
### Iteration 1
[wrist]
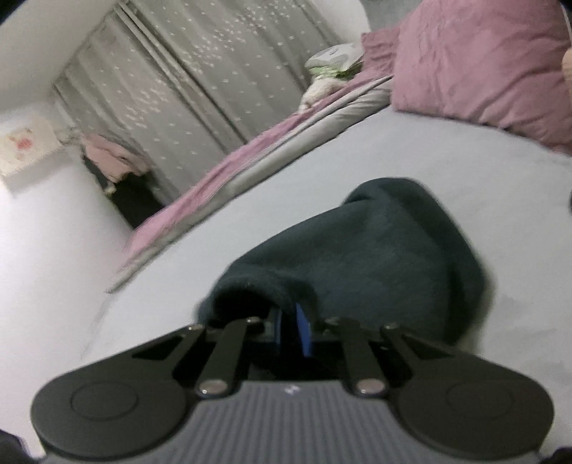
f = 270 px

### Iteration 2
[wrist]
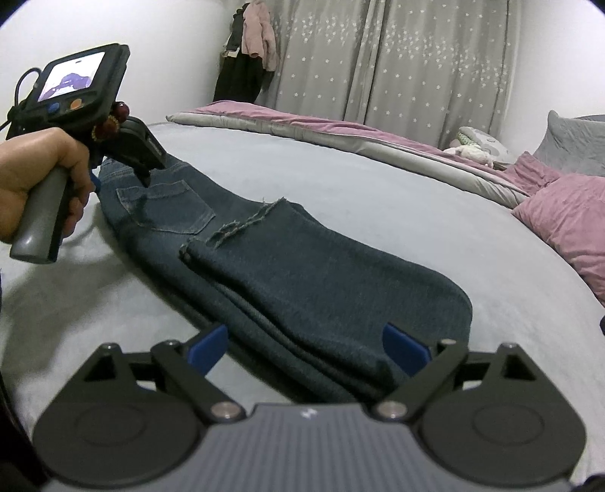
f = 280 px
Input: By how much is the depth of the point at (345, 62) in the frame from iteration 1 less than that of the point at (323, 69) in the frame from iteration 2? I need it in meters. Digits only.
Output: 0.677
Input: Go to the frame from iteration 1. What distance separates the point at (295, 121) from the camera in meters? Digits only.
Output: 0.934
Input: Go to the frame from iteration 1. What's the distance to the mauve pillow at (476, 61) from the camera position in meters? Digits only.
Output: 0.288
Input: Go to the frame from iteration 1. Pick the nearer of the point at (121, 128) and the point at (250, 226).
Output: point at (250, 226)
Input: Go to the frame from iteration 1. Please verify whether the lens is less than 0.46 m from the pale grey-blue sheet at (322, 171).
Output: no
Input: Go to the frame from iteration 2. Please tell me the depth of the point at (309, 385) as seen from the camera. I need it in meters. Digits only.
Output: 0.167
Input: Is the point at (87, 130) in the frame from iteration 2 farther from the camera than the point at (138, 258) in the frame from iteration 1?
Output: no
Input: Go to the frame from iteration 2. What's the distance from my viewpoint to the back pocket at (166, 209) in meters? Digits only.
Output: 0.312
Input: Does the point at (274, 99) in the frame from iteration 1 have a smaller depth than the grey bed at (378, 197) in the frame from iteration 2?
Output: no
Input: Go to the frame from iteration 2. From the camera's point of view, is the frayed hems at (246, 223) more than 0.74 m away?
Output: no
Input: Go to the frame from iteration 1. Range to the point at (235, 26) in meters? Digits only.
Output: 1.657
